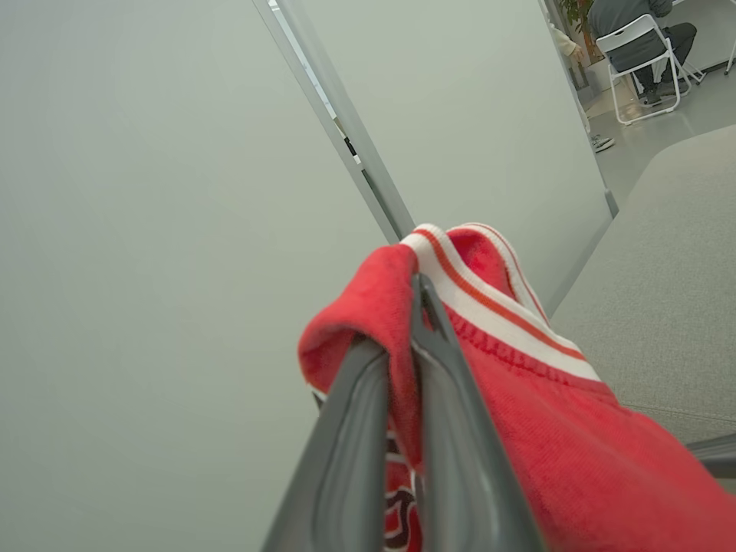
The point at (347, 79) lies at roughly 72.8cm from the camera.
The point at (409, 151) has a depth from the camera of 80.8cm.
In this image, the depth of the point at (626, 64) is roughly 285.2cm.
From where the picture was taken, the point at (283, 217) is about 64.2cm away.
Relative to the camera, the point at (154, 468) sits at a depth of 51.7cm.
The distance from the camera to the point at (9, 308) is 44.0cm.
